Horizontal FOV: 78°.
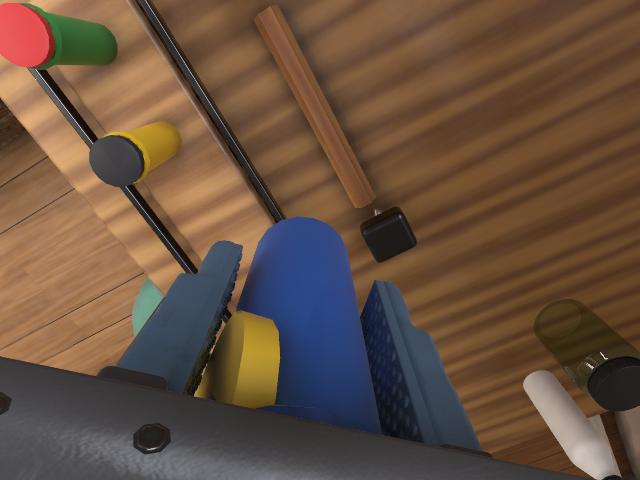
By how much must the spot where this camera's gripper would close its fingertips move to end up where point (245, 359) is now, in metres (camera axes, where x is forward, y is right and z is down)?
(-0.073, -0.008, 0.007)

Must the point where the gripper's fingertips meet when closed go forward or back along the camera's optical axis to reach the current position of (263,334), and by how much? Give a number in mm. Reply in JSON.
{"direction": "back", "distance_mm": 65}

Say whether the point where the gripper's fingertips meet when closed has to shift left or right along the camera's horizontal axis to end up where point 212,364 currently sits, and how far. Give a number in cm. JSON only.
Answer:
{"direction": "left", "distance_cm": 2.3}

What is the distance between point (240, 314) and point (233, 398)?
25mm

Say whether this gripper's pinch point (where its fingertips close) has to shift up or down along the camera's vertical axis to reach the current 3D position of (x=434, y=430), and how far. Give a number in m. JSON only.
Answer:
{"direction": "down", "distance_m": 0.025}

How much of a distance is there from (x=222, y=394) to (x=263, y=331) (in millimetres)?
15

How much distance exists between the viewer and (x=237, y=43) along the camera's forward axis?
0.48 meters

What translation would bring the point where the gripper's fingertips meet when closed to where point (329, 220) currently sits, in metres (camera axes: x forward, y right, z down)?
(0.417, 0.020, -0.045)

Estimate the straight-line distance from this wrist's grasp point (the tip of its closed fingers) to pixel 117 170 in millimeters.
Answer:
298

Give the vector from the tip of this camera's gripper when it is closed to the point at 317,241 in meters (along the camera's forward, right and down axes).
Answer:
(0.003, 0.005, -0.016)

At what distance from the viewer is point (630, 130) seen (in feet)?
1.72

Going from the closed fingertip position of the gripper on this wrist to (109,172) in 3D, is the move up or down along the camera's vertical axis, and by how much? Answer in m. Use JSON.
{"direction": "up", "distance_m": 0.081}

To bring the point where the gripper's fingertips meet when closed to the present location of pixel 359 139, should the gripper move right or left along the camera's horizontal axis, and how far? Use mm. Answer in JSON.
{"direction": "right", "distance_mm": 59}

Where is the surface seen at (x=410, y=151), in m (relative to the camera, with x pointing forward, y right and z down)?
(0.531, 0.122, -0.119)

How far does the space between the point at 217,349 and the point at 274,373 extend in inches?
1.33

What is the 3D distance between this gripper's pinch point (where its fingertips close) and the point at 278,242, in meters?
0.02

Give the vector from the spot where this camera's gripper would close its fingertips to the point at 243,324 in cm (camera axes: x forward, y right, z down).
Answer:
(-6.4, -1.1, 0.2)

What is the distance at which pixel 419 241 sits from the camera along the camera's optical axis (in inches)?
22.97

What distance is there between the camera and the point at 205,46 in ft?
1.57

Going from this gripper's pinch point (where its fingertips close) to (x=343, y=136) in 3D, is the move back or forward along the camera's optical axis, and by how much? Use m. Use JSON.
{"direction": "forward", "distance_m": 0.354}
